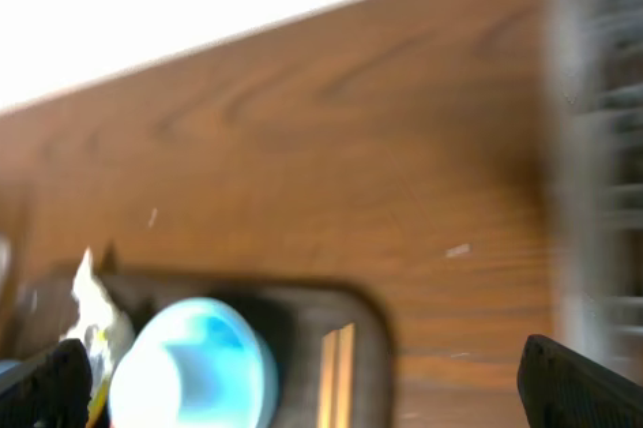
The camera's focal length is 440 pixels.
- Is the gap between the fingertips and the brown tray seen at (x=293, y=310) smaller than 500 mm?
[A] No
[B] Yes
- B
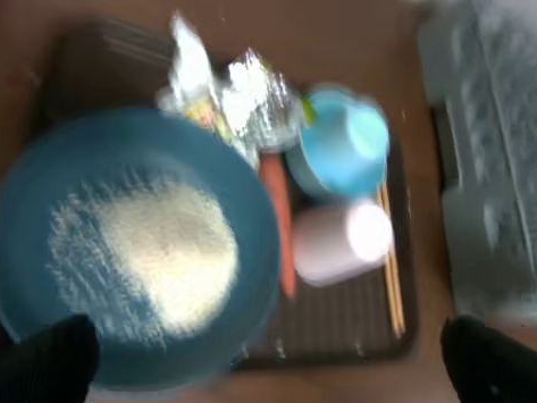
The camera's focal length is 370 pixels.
- Is the gap between the fingertips and the wide blue bowl seen at (x=147, y=142) smaller than 100 mm?
[A] No
[B] Yes
- A
